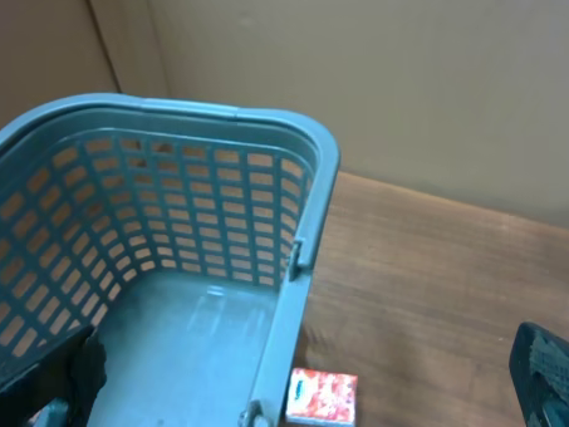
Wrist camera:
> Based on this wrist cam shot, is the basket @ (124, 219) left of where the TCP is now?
Yes.
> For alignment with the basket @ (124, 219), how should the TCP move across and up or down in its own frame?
The sideways and vertical offset from the gripper's axis to the basket @ (124, 219) is 22 centimetres to the left and 16 centimetres down.
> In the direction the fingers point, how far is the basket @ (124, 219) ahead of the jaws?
The approach depth from the fingertips to the basket @ (124, 219) is about 35 centimetres.
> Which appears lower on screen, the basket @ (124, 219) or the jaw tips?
The jaw tips are lower in the picture.
